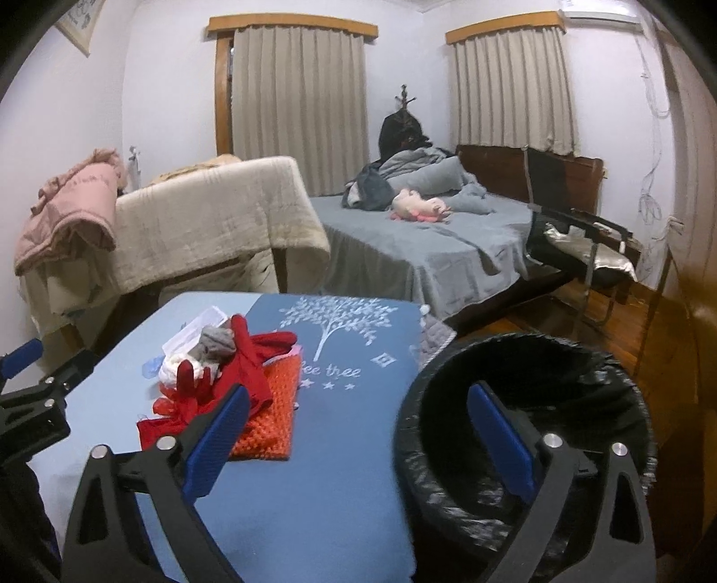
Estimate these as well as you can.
Input: Camera distance of the point at x=534, y=137? Measure in meters.
Output: Approximately 1.83 m.
Input: Camera distance of the point at x=486, y=130? Measure in meters.
Output: Approximately 2.28 m.
Input: Camera distance of the point at x=347, y=451? Measure in meters.
Output: Approximately 0.25 m.
